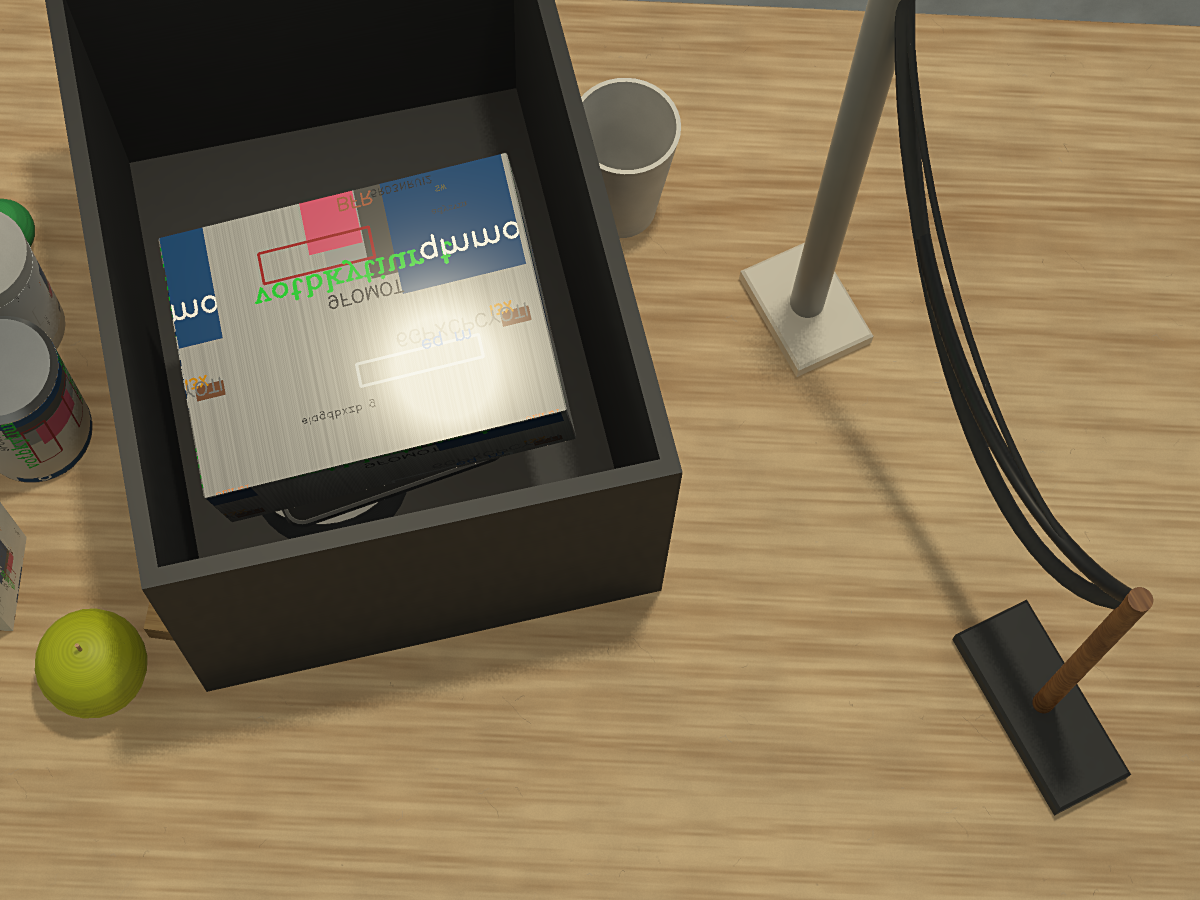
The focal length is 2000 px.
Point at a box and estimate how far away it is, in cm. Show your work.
Location: (364, 339)
Endpoints: (184, 382), (542, 295)
Size in pixels = √((542 - 184)² + (382 - 295)²) = 368 px
Physical size ≈ 21.5 cm
Distance from the camera = focal length × physical size / size in pixels = 2000 × 21.5 / 368 = 116.8 cm
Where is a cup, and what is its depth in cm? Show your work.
Location: (632, 142)
Endpoints: (622, 78), (657, 205)
Size in pixels = √((657 - 622)² + (205 - 78)²) = 132 px
Physical size ≈ 9.0 cm
Distance from the camera = focal length × physical size / size in pixels = 2000 × 9.0 / 132 = 136.4 cm
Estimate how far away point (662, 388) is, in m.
1.364
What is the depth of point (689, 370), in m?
1.370
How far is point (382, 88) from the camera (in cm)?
140.2
